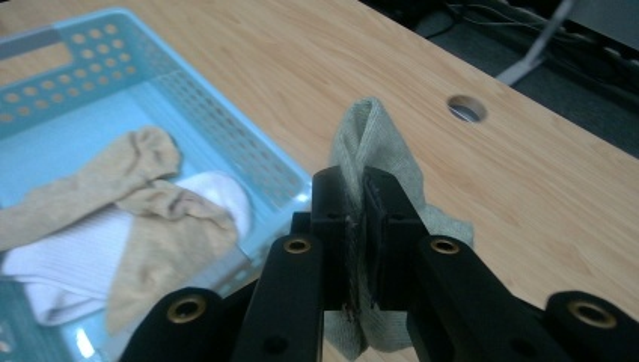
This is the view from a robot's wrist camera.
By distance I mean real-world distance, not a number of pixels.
Compute the norm of the vector from the point at x=339, y=248 to the point at x=103, y=148. Tell me briefly. -> ~33.1 cm
nearer the camera? the point at x=422, y=311 or the point at x=623, y=290
Tell me briefly. -> Should be the point at x=422, y=311.
please estimate depth for the point at x=165, y=83
Tell me briefly. -> Roughly 34.2 cm from the viewpoint.
Where along the depth axis is the point at x=103, y=148, counting from the camera? Tell me briefly. -> It's about 32.3 cm away.
